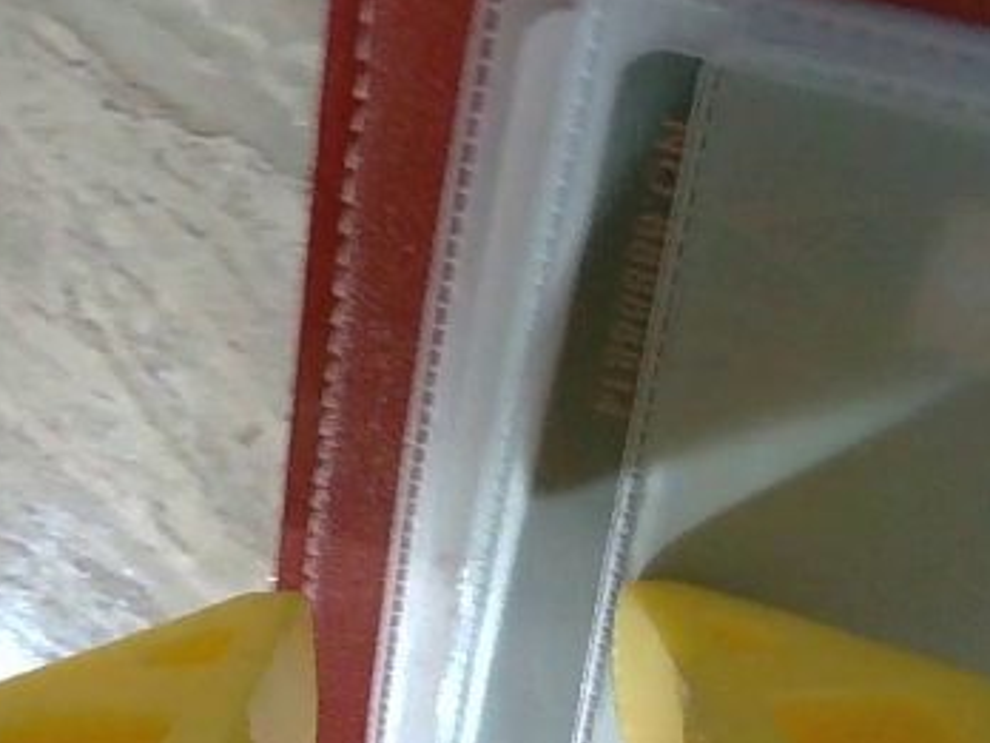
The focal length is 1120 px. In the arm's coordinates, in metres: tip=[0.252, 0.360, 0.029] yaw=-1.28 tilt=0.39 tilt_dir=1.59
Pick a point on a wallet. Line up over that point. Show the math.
Wallet: at (869, 266)
Where the gripper would land: (498, 589)
Offset right in the picture ≈ 0.028 m
Offset up in the picture ≈ 0.035 m
Picture right, in the arm's axes = (cos(yaw), sin(yaw)) = (cos(-1.28), sin(-1.28)) = (0.287, -0.958)
Picture up, in the arm's axes = (-sin(yaw), cos(yaw)) = (0.958, 0.287)
Move = offset right × picture right + offset up × picture up = 0.028 × (0.287, -0.958) + 0.035 × (0.958, 0.287) = (0.042, -0.017) m
Goal = tip + move = (0.252, 0.360) + (0.042, -0.017) = (0.294, 0.343) m
Length of the move = √(0.042² + (-0.017)²) = 0.045 m
Lined up already (within 0.02 m)? 0.045 ≥ 0.02, so no
